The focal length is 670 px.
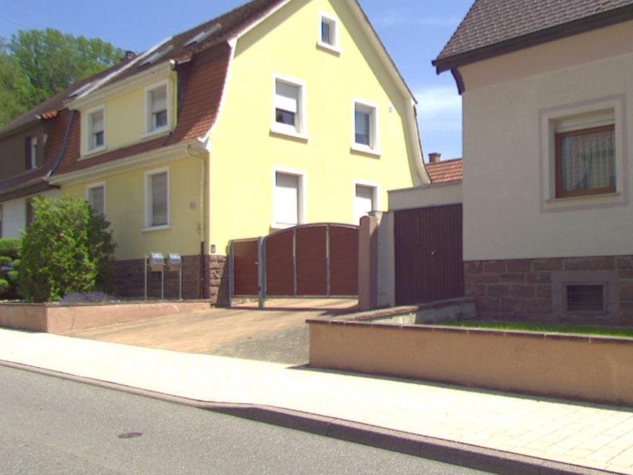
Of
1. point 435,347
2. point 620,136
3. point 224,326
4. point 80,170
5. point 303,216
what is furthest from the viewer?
point 80,170

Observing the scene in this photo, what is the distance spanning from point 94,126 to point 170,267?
316 inches

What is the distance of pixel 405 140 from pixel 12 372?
16093 millimetres

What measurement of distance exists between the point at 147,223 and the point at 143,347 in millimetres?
8032

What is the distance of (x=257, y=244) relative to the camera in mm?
16934

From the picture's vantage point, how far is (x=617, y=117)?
32.9ft

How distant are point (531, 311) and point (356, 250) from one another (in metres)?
4.62

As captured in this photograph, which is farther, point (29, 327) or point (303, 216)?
point (303, 216)

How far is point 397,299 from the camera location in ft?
44.6

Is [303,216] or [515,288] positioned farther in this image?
[303,216]

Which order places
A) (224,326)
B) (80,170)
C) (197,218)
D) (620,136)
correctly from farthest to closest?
(80,170) → (197,218) → (224,326) → (620,136)

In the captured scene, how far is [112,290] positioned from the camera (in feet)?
63.3

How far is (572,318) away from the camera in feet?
33.4

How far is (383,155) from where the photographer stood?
2239cm

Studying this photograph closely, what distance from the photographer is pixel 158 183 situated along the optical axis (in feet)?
63.8

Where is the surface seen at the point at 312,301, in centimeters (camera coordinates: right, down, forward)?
(-7, 142, 1529)

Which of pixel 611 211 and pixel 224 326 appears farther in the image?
pixel 224 326

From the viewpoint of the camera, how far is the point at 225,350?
35.5 ft

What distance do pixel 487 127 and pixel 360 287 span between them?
4.04 metres

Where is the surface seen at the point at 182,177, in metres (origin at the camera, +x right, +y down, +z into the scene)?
(-3.56, -1.56, 18.33)

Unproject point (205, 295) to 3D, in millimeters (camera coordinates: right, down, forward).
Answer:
(-2787, 1446, 17241)

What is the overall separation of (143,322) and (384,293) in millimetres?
5843

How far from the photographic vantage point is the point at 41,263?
1818cm
